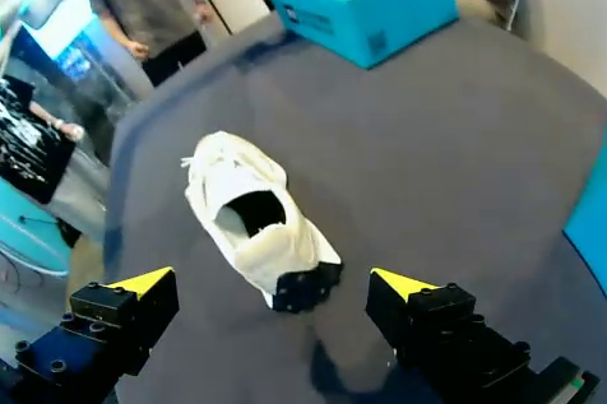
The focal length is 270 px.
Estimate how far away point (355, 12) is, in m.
0.355
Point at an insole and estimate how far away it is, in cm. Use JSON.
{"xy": [259, 209], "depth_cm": 28.5}
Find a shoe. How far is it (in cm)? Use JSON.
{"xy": [270, 241], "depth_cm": 20.1}
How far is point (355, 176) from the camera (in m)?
0.333
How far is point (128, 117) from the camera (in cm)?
85.0
